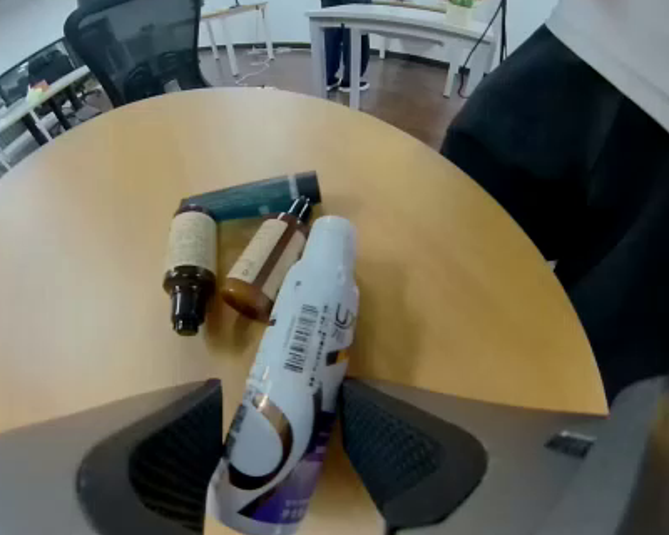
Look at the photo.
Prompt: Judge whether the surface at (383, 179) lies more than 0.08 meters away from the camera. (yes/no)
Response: yes

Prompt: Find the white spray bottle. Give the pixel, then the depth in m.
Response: (300, 333), 0.10 meters

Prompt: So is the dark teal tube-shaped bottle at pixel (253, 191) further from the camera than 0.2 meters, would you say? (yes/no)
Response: no

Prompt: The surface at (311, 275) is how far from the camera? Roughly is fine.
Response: 0.11 meters

